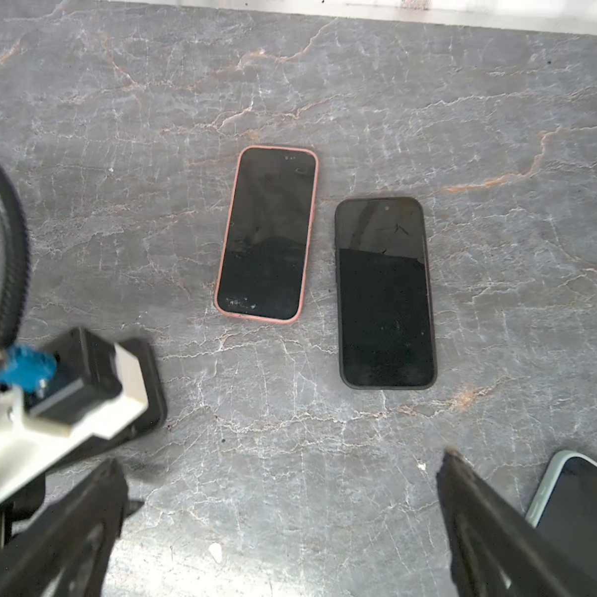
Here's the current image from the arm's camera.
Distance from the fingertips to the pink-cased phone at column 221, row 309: 20 cm.
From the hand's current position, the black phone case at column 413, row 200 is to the right.
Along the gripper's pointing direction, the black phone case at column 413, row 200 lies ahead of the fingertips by 23 cm.
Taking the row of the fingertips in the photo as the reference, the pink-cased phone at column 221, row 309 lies above it.
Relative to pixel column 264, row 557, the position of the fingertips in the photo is higher.
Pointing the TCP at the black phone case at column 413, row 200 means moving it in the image up.
